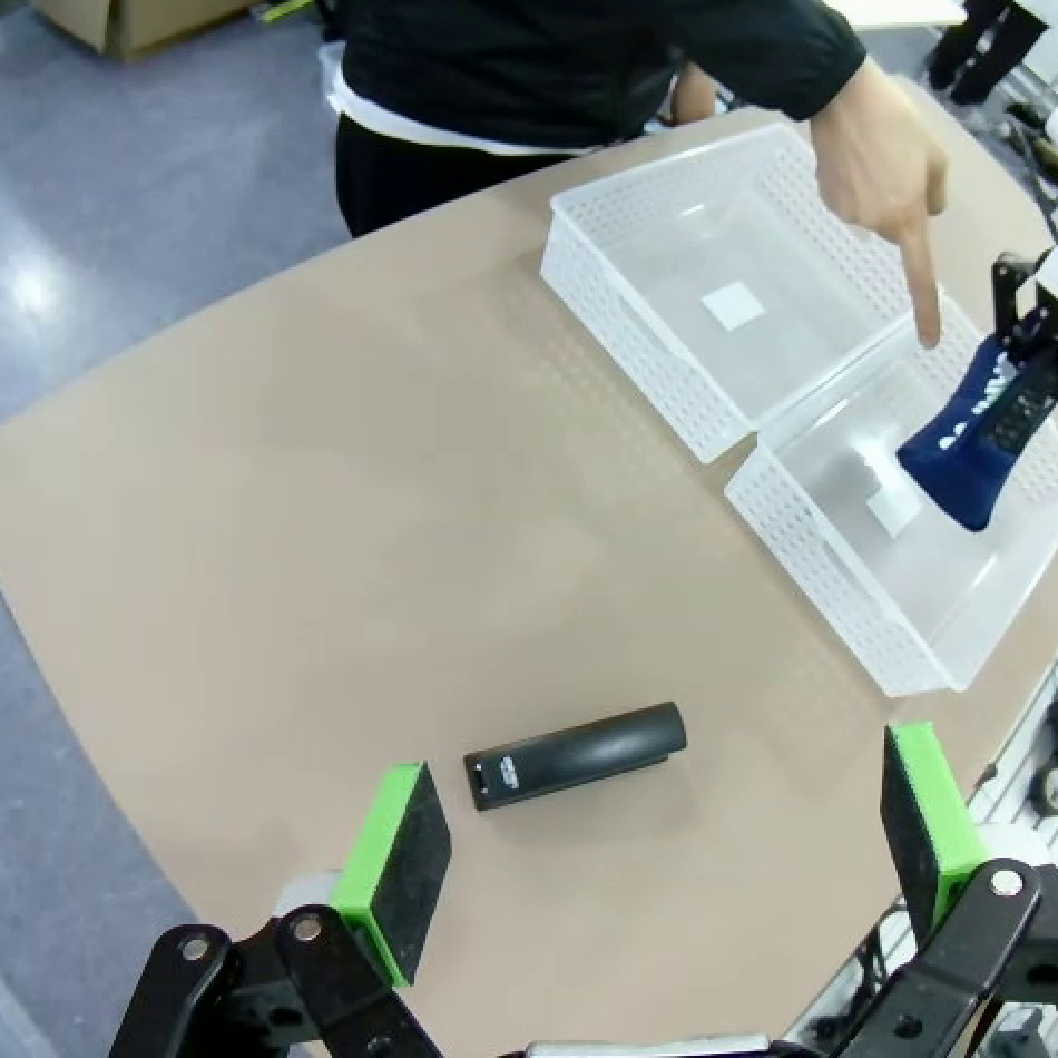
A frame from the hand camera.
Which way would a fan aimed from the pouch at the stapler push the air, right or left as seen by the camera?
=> left
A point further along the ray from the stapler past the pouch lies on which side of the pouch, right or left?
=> right
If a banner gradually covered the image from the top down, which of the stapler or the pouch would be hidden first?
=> the pouch
